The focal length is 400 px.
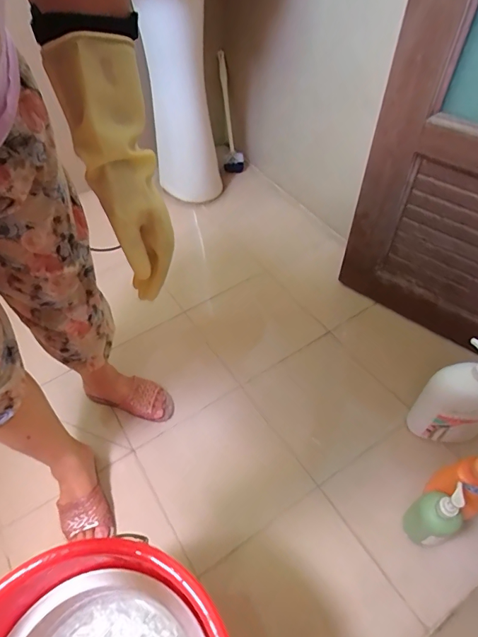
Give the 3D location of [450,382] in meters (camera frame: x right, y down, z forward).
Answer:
(0.418, 0.127, 0.785)

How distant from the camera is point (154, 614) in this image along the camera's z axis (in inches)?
22.80

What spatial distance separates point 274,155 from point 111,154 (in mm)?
1152

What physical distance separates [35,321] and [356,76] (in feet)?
2.849

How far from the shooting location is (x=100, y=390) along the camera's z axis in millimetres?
969

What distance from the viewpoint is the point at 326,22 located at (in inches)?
38.88

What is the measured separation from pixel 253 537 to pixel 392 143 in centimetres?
88.8

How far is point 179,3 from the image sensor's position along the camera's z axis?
108.1cm

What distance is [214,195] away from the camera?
1442 mm

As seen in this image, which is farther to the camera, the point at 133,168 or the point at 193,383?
the point at 193,383

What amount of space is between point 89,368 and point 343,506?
616mm

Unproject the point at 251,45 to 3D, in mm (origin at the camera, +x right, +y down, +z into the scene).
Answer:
(40, -891, 1296)

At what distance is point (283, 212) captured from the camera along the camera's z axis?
143.8 cm

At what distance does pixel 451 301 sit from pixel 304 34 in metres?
0.822

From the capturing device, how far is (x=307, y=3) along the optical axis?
1.047m

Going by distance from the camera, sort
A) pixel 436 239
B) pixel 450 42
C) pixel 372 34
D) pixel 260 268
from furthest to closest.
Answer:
1. pixel 260 268
2. pixel 436 239
3. pixel 372 34
4. pixel 450 42

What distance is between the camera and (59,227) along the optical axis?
60.5 centimetres

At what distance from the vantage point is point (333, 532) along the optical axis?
0.804 meters

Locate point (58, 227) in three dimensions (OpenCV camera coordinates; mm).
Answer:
(-274, -139, 603)

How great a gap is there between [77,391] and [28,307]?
1.728 feet

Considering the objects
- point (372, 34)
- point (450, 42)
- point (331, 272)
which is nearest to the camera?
point (450, 42)

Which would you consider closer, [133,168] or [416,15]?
[133,168]

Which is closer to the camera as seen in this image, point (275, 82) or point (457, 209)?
point (457, 209)
